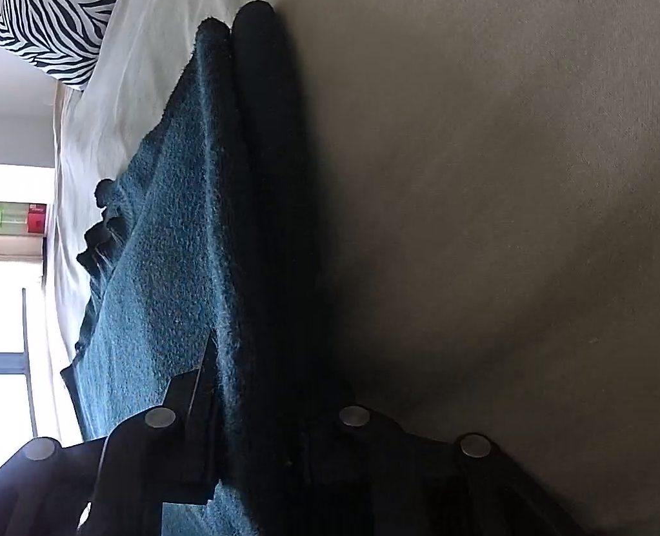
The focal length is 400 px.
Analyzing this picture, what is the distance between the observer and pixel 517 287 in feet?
0.265

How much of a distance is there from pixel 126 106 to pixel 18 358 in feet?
8.179

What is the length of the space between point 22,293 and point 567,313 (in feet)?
9.566

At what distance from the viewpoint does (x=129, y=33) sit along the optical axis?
34.0 cm

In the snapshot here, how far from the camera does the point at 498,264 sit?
0.084m

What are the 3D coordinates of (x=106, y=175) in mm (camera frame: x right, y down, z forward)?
(-240, -100, 373)

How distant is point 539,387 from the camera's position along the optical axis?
0.248 ft

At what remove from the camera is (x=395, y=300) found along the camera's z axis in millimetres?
106

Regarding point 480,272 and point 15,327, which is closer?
point 480,272

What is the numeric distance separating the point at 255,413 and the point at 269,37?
12.6 cm

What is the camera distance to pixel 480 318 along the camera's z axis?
0.087 m

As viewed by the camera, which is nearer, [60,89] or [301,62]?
[301,62]

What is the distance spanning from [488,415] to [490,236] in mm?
41

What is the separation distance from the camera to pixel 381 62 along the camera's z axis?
4.19 inches

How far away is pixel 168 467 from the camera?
0.220 feet

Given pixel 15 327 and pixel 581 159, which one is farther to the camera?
pixel 15 327

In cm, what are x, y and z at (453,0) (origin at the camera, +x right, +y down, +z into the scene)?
(3.7, -7.0, 8.5)
